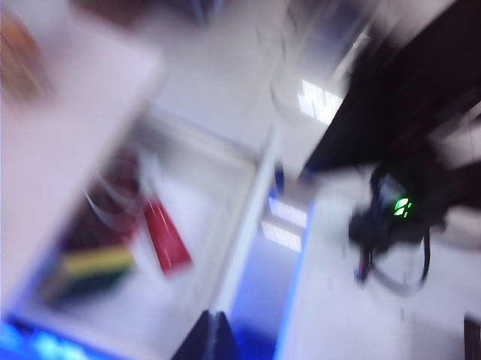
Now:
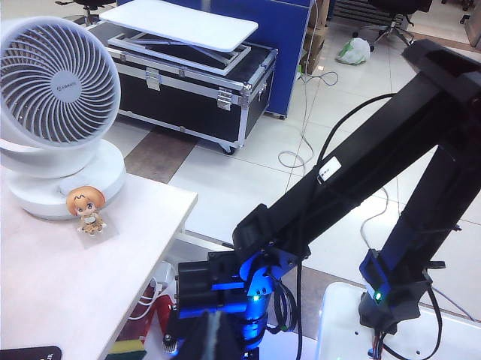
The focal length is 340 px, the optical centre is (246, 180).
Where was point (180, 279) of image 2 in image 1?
moved
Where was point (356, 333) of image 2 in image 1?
[344, 248]
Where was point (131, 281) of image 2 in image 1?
[75, 162]
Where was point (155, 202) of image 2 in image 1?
[110, 60]
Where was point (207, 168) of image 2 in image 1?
[172, 33]
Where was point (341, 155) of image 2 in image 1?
moved
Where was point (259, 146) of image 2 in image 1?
[237, 17]
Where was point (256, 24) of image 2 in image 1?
out of view
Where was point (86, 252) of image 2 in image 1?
[9, 115]
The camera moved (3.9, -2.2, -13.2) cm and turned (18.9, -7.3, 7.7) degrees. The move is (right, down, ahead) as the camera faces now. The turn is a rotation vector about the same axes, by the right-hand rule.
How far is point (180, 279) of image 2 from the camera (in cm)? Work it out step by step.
In image 1: it moved, so can't triangulate
Estimated depth ≈ 36.7 cm
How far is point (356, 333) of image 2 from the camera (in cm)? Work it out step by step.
In image 1: (344, 248)
Lens distortion: small
Without the rotation = (344, 248) rotated by (-18.9, 7.3, -7.7) degrees = (428, 365)
Parallax in x = 428 - 356 = 72 px
Pixels from centre = 428 - 246 = 182 px
Depth = (focal length · move right - pixels from centre · move ahead) / parallax = (340 · 3.9 - 182 · (-13.2)) / 72 = (1326 - (-2402.4)) / 72 = 3728.4 / 72 = 51.8 cm
